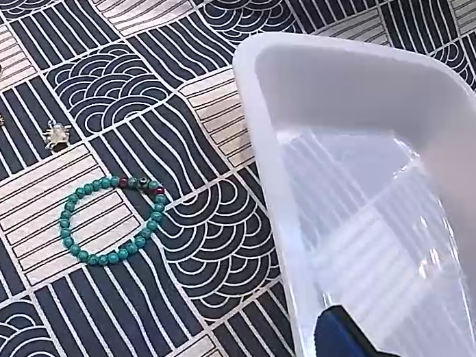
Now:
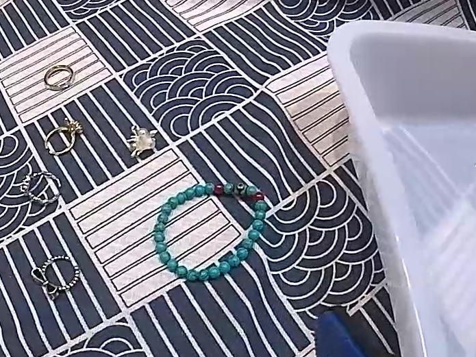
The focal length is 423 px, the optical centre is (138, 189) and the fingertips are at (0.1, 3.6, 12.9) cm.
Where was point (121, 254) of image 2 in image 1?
[29, 237]
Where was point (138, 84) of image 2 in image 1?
[59, 82]
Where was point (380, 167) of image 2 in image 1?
[269, 171]
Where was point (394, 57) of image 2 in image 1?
[305, 69]
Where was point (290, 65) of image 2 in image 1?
[206, 72]
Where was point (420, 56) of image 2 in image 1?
[332, 69]
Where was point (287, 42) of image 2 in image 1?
[207, 50]
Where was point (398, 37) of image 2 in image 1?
[308, 50]
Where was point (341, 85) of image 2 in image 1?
[242, 93]
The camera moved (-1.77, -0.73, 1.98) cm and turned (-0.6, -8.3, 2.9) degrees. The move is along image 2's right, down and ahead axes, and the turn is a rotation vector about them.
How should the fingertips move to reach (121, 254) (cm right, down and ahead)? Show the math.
Match in image 1: (29, 237)
Lens distortion: too large to triangulate
Depth ≈ 23.0 cm
Right of the camera = (x - centre x) * depth / focal length = (121 - 138) * 23.0 / 423 = -0.9 cm
Down from the camera = (y - centre y) * depth / focal length = (254 - 189) * 23.0 / 423 = 3.5 cm
Offset = (right, down, depth) - fingertips = (-0.9, 3.5, 23.0) - (0.1, 3.6, 12.9) = (-1.0, -0.1, 10.1) cm
Would closing now pinch that exact spot? no
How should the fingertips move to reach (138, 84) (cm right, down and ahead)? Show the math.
Match in image 1: (59, 82)
Lens distortion: too large to triangulate
Depth ≈ 29.0 cm
Right of the camera ≈ 0.0 cm
Down from the camera ≈ -7.4 cm
Offset = (right, down, depth) - fingertips = (0.0, -7.4, 29.0) - (0.1, 3.6, 12.9) = (-0.1, -11.0, 16.1) cm
Would closing now pinch that exact spot? no
